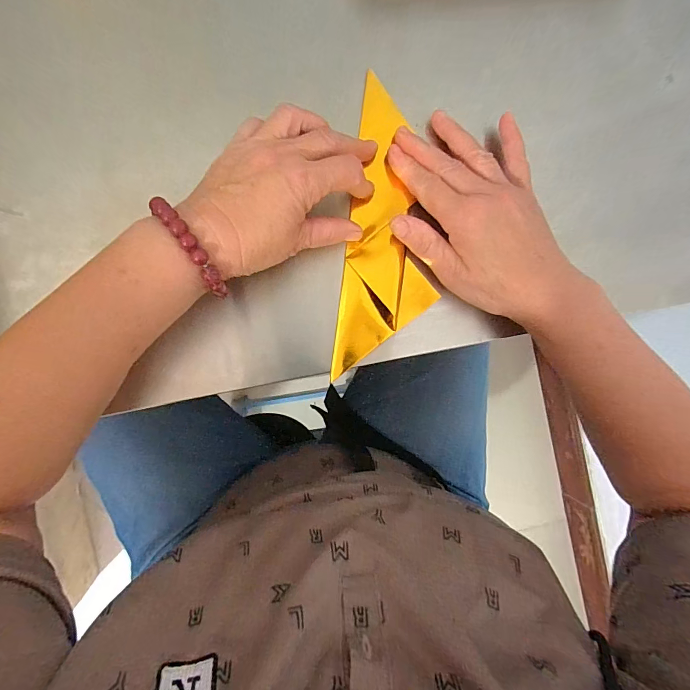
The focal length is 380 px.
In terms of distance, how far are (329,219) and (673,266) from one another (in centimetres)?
29.9

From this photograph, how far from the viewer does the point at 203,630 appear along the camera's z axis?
0.697 ft

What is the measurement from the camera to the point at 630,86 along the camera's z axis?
0.324 m

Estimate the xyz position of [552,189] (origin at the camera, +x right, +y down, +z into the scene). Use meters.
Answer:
(0.173, -0.131, 0.324)

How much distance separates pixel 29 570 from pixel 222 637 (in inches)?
4.24

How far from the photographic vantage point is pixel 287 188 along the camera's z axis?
0.233 meters

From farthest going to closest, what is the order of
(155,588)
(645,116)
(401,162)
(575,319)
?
(645,116)
(401,162)
(575,319)
(155,588)

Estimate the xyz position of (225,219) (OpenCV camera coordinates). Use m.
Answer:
(-0.072, -0.076, 0.223)

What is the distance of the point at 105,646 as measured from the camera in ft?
0.614

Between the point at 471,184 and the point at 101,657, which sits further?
the point at 471,184

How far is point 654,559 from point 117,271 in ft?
1.216

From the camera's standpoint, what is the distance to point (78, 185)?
0.273m

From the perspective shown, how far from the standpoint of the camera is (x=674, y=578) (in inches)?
9.30

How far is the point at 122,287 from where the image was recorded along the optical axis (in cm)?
20.6

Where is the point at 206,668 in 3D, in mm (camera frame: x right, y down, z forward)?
(-71, 164, 195)

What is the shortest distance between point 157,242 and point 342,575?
0.224 meters

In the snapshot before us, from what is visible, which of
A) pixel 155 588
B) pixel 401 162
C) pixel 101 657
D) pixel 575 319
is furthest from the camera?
pixel 401 162

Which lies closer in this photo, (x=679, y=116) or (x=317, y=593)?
(x=317, y=593)

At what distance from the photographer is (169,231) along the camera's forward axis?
213 mm

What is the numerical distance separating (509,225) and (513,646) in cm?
25.0

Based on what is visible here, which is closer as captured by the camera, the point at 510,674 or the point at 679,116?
the point at 510,674

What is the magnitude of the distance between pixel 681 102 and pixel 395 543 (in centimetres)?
42.3

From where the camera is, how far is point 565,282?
10.26 inches
